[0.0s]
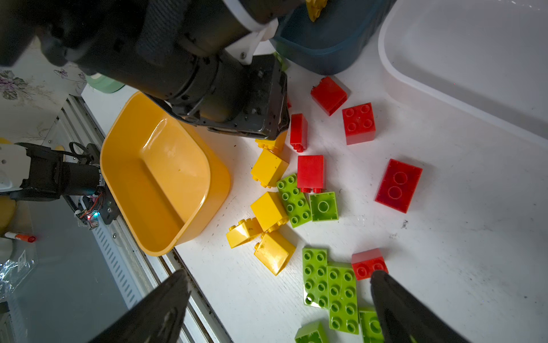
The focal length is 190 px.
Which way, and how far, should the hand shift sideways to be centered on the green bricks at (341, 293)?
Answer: Right: 0.076 m
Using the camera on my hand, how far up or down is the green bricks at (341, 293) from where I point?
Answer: Down: 0.129 m
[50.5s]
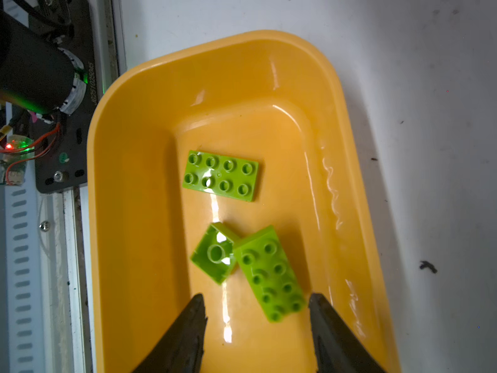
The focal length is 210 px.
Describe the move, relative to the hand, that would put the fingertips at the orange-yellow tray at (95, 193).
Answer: Left: 0.100 m, then up: 0.025 m, then forward: 0.053 m
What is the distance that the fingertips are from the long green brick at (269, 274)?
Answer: 0.055 m
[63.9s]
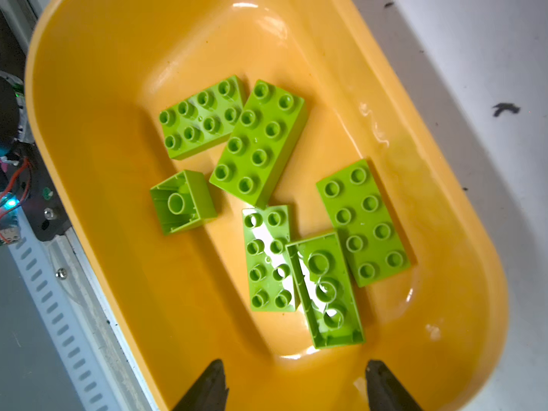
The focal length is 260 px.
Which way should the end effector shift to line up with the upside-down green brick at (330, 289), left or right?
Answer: Right
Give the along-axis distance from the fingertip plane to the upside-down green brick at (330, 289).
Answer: 0.059 m
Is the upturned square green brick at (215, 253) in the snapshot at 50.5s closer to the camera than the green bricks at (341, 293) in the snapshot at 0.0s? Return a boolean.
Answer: True
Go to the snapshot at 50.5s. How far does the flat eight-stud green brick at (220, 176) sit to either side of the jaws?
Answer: Left: 0.027 m
